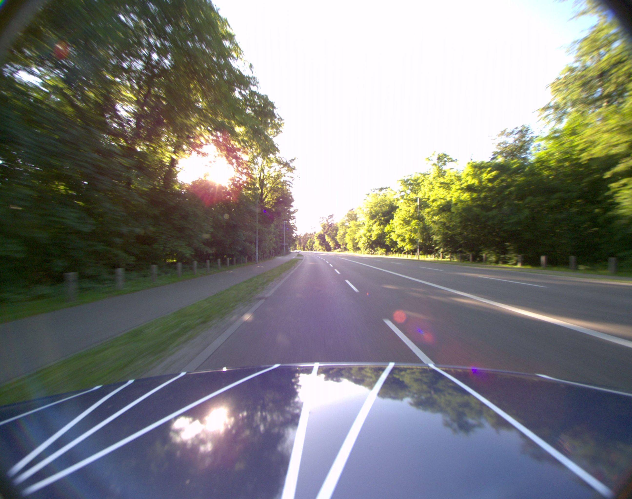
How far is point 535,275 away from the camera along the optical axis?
11.1 meters

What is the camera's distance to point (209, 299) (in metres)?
7.69

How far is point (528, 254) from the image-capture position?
16.4 m

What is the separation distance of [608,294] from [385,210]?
145ft

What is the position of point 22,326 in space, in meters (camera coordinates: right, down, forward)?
(-6.60, 1.66, 4.96)

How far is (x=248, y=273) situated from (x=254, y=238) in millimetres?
6998

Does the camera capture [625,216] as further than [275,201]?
No

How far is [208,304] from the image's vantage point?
6.85m

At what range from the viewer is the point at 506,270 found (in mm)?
13941

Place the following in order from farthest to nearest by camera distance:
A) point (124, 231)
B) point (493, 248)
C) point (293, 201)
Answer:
point (293, 201)
point (493, 248)
point (124, 231)

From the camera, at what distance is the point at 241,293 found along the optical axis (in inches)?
335

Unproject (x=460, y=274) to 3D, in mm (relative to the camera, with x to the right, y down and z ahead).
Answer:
(7829, 1221, 12082)

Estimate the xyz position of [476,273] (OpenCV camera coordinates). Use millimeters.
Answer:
(8892, 1207, 12383)

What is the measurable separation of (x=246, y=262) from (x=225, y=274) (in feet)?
27.0

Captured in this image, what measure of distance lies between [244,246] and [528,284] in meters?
19.3

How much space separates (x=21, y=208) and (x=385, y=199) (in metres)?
48.9

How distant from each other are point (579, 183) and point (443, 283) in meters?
16.0

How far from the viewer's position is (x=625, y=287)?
7.72 m

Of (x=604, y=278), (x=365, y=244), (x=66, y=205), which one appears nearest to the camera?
(x=66, y=205)

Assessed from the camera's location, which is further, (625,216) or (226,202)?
(226,202)

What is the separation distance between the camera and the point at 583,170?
59.1 ft

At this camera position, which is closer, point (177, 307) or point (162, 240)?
point (177, 307)

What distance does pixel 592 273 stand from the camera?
12.4 m
